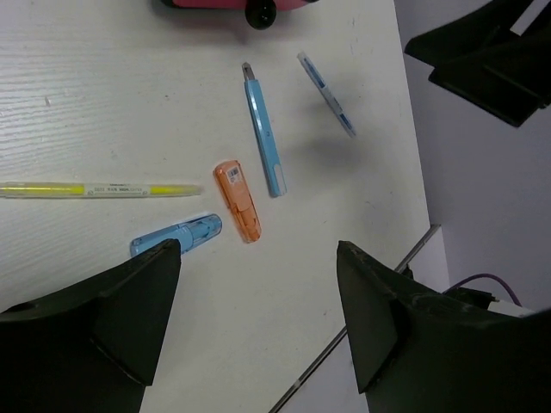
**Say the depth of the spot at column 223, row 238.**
I'd say 32.8 centimetres.

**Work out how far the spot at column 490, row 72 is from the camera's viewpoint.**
24.8 centimetres or so.

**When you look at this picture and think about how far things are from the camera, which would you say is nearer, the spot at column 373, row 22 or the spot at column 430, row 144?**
It's the spot at column 373, row 22.

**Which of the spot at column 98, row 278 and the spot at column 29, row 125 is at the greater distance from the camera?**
The spot at column 29, row 125 lies farther out.

